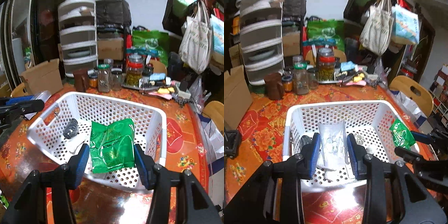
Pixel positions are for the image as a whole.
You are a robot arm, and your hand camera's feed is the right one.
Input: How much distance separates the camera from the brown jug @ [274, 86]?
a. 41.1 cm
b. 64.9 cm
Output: a. 41.1 cm
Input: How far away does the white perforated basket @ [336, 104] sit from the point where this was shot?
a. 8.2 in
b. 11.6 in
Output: b. 11.6 in
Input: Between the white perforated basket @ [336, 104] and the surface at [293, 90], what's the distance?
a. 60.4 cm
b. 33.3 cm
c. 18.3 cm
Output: b. 33.3 cm
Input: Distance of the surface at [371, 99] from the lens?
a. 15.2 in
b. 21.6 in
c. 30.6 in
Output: b. 21.6 in
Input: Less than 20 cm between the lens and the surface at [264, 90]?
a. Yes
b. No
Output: b. No
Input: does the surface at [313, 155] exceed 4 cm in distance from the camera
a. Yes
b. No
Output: a. Yes
